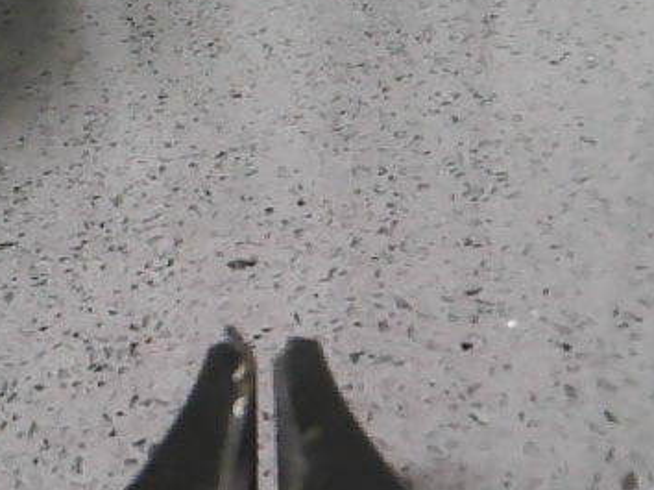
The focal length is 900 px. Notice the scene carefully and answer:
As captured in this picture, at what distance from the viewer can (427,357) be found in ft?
0.565

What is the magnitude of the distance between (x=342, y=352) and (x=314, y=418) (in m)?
0.082

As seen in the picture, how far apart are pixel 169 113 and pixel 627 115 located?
0.115 meters

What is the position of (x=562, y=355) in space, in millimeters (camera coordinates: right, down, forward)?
(42, 20, 171)

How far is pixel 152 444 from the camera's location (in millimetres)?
160

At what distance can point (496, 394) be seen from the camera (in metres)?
0.166

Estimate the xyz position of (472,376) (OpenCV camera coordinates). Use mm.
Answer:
(26, 23, 169)

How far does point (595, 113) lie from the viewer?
22.6 cm

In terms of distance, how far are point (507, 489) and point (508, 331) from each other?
0.109 feet

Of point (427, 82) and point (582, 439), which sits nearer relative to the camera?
point (582, 439)

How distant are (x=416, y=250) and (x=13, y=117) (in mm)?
120

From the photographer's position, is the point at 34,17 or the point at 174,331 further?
the point at 34,17

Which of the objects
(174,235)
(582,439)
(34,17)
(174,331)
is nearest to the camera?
(582,439)

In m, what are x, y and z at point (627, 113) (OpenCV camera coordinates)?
(0.073, -0.032, 0.226)

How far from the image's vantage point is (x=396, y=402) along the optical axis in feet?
0.542

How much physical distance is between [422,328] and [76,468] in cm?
6.8

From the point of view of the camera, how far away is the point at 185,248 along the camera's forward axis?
0.197 m

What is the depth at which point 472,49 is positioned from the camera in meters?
0.252

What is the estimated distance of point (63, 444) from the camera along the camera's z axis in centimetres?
16.1

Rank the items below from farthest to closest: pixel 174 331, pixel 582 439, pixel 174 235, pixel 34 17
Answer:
pixel 34 17 → pixel 174 235 → pixel 174 331 → pixel 582 439

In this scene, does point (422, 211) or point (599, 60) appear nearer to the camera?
point (422, 211)

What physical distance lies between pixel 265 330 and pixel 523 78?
0.107 m

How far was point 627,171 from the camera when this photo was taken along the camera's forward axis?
0.210 m
